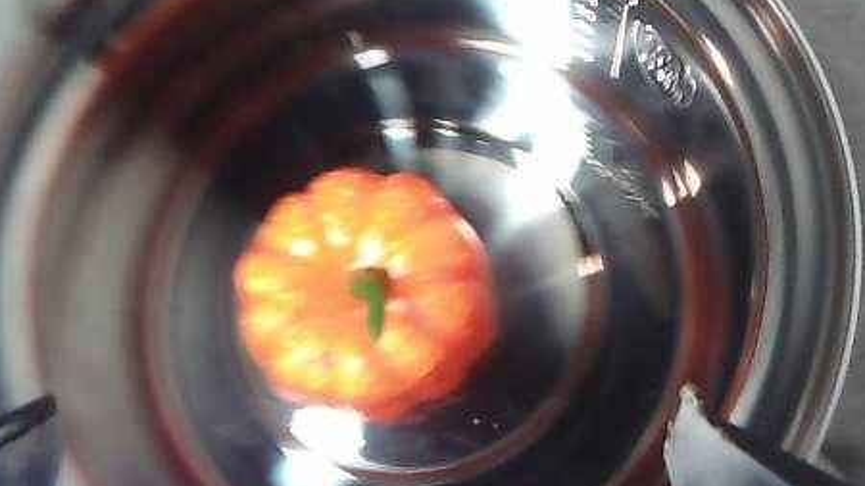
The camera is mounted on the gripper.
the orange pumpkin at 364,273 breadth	74 mm
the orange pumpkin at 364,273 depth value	245 mm
